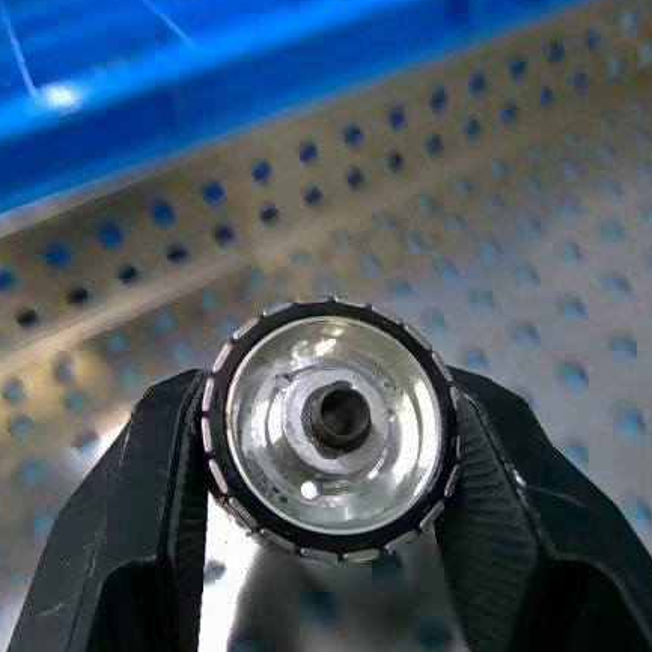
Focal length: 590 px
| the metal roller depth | 3 in. |
